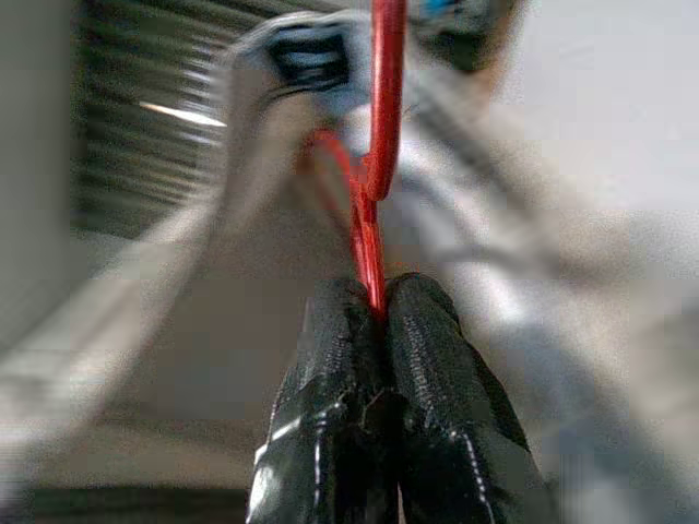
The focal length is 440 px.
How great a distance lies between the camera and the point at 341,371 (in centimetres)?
6.2

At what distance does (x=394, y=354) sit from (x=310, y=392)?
0.62 inches

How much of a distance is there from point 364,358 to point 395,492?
1.9 centimetres

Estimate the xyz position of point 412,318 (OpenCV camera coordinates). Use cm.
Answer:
(1.0, 1.0, 7.4)

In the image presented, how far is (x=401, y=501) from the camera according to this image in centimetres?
6.2

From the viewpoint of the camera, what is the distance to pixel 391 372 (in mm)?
68

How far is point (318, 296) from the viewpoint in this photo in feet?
0.27

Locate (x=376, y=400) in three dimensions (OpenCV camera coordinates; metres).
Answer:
(0.004, 0.020, 0.062)

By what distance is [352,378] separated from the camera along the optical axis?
0.203 ft

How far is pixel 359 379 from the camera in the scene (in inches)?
2.45

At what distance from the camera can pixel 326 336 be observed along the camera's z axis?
69 mm

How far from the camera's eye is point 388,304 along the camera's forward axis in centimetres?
8.2

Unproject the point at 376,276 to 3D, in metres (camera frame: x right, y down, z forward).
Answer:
(0.005, 0.004, 0.087)

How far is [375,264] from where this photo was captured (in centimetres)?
9.0
